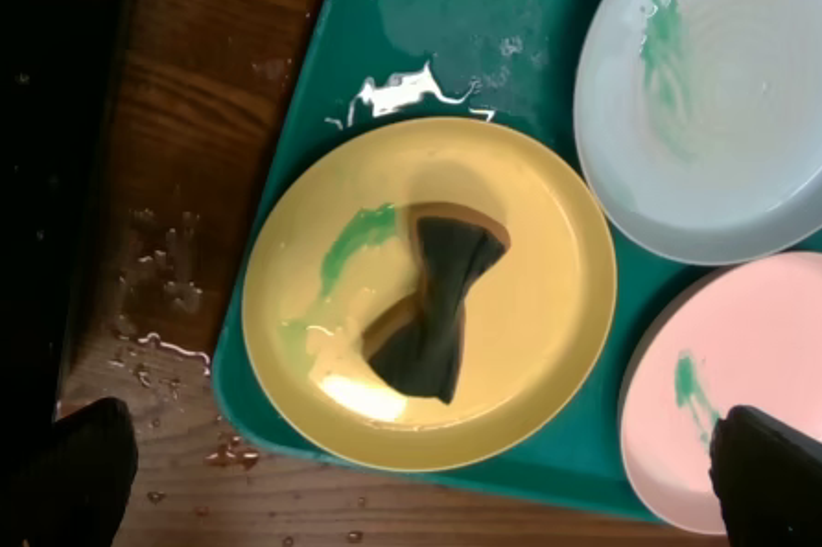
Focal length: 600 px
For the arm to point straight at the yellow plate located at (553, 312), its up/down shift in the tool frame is 11.6 cm down.
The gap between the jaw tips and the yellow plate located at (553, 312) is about 24.2 cm.
